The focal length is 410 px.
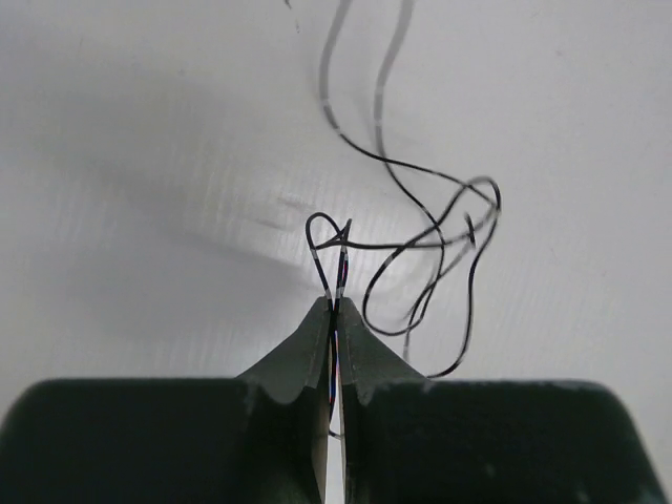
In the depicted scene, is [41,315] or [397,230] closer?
[41,315]

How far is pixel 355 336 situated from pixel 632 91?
0.22 m

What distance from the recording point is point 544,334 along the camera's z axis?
0.22 m

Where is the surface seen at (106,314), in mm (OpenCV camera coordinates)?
(-92, 22, 161)

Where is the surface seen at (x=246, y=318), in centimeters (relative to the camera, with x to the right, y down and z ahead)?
(-4.0, 2.6, 17.7)

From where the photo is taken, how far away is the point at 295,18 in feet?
0.55

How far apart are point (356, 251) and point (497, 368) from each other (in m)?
0.10

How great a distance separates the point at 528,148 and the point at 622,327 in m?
0.12

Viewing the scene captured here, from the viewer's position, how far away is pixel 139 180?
158 millimetres

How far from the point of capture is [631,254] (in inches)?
9.20

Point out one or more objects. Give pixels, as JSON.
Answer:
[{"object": "thin black wire", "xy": [420, 236]}]

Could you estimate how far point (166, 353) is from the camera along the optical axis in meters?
0.17

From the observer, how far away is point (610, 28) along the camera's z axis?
210 mm

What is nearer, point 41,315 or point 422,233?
point 41,315

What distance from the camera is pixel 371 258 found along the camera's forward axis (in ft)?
0.62

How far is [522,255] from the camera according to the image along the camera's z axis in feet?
0.70

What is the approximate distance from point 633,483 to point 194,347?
167 mm

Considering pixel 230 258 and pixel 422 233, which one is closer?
pixel 230 258
